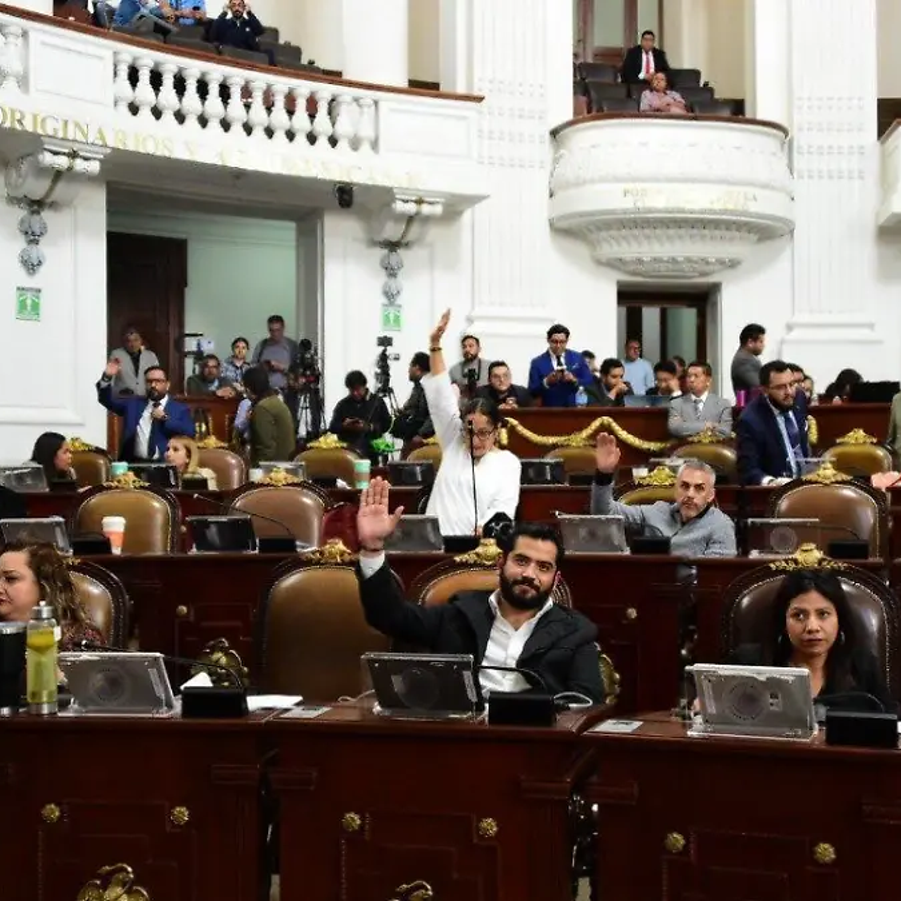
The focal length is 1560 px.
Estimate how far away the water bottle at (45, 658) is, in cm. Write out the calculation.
Opposite edges: (43, 603), (43, 714)
True size ≈ 23.2 cm
Size in the image = 714 − 603 = 111 px
Distance = focal length × true size ÷ size in the image = 1560 × 23.2 ÷ 111 = 326.1 cm
